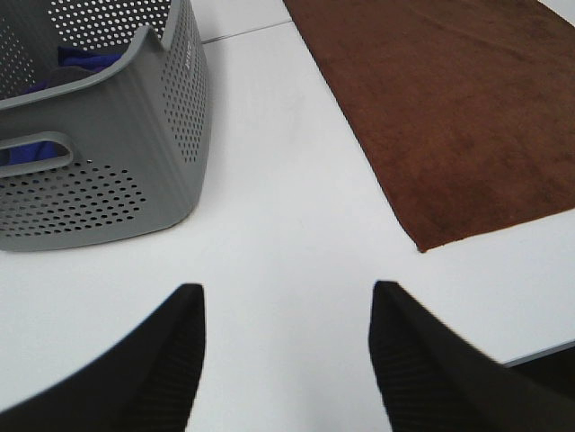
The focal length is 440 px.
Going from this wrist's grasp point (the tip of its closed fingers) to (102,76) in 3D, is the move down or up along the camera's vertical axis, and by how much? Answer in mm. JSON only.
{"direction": "up", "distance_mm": 115}

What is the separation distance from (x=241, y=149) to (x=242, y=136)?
0.023 meters

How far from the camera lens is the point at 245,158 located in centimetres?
51.4

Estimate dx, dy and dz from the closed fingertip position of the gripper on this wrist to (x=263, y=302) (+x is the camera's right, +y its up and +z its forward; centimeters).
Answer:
(-2.0, -6.3, 27.2)

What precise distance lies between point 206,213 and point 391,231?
0.191 meters

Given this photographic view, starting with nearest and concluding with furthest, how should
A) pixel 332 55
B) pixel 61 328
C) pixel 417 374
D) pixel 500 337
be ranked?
1. pixel 417 374
2. pixel 500 337
3. pixel 61 328
4. pixel 332 55

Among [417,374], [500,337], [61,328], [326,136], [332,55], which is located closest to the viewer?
[417,374]

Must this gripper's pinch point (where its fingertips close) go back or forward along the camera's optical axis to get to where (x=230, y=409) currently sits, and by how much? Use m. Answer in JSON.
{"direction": "forward", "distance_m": 0.220}

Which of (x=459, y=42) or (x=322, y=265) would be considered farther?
(x=459, y=42)

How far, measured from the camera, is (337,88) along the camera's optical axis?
0.573m

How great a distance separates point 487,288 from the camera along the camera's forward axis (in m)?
0.374

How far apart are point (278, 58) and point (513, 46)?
1.015 feet

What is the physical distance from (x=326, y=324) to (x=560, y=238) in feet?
0.720

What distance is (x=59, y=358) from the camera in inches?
15.23

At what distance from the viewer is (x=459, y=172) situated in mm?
457

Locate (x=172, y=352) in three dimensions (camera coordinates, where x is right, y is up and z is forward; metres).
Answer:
(-0.023, -0.031, 0.090)

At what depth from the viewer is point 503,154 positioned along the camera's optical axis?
1.523 feet

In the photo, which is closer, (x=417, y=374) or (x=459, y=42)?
(x=417, y=374)

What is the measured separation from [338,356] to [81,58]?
21.48 inches

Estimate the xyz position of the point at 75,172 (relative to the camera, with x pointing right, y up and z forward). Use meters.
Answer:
(-0.176, 0.020, 0.372)

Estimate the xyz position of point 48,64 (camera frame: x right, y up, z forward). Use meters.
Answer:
(-0.337, 0.187, 0.635)

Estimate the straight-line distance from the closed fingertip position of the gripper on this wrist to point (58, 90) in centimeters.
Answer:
26.6

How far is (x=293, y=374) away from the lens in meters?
0.350

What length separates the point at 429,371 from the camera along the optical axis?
0.080 meters

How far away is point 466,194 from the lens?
1.436 ft

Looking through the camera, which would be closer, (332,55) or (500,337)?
(500,337)

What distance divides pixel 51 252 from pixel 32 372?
0.413 feet
